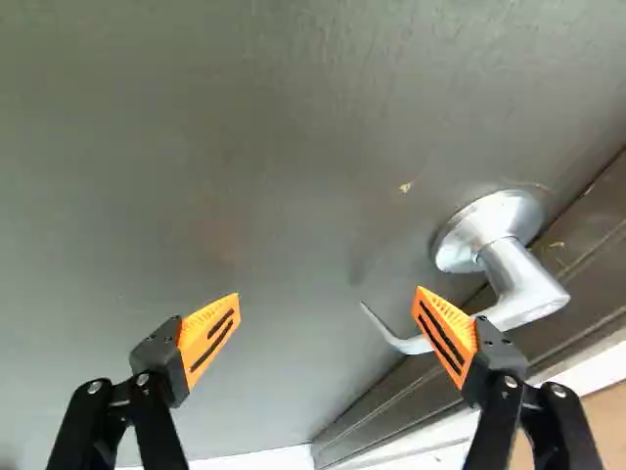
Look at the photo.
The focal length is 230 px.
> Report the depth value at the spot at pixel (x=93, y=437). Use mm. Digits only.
82
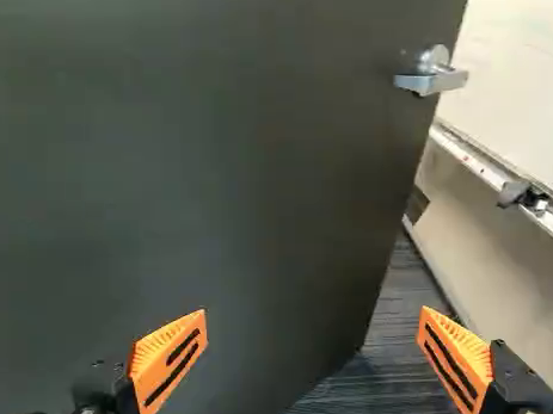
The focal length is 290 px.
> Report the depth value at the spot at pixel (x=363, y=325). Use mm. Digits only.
942
